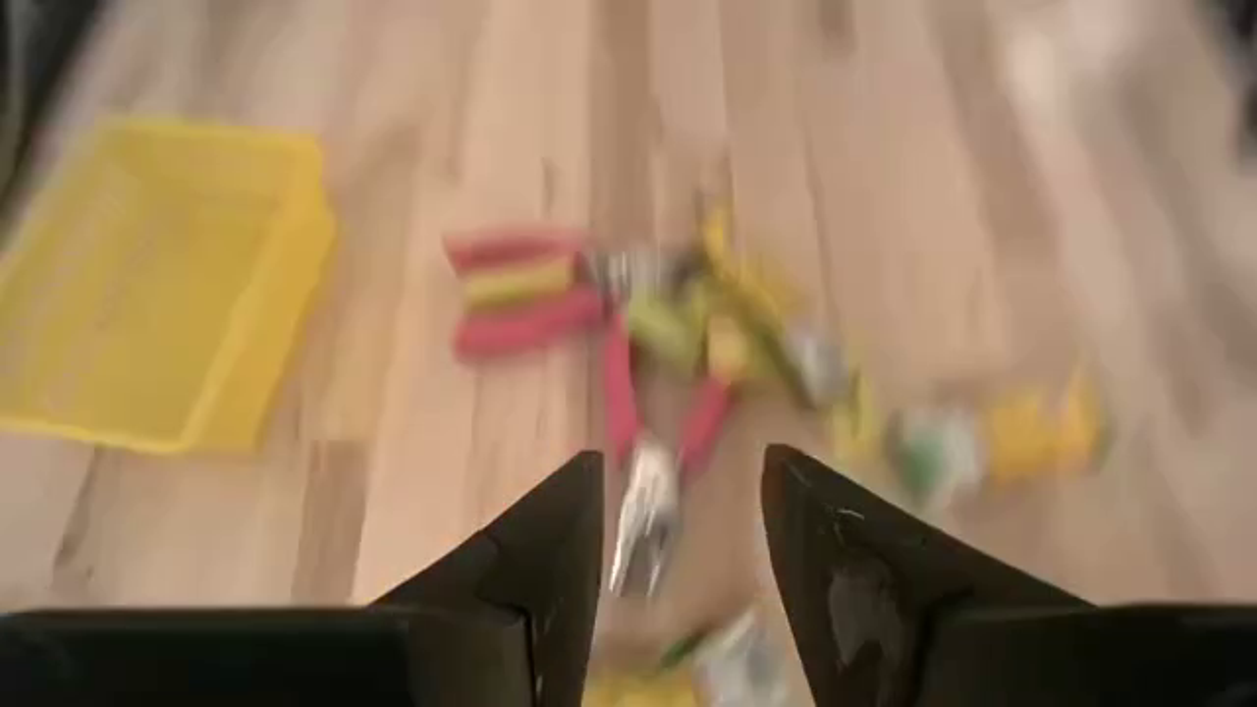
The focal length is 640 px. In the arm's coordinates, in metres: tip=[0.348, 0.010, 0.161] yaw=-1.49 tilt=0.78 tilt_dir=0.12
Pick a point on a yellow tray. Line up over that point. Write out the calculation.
Yellow tray: at (171, 246)
Where the gripper would land: (677, 581)
Offset right in the image ≈ -0.264 m
Offset up in the image ≈ 0.170 m
Image right, in the arm's axes = (cos(yaw), sin(yaw)) = (cos(-1.49), sin(-1.49)) = (0.081, -0.997)
Image up, in the arm's axes = (-sin(yaw), cos(yaw)) = (0.997, 0.081)
Move = offset right × image right + offset up × image up = -0.264 × (0.081, -0.997) + 0.170 × (0.997, 0.081) = (0.148, 0.277) m
Target = tip + move = (0.348, 0.010) + (0.148, 0.277) = (0.496, 0.287) m
Length of the move = √(0.148² + 0.277²) = 0.314 m
Lined up before the move (within 0.02 m)? 0.314 ≥ 0.02, so no
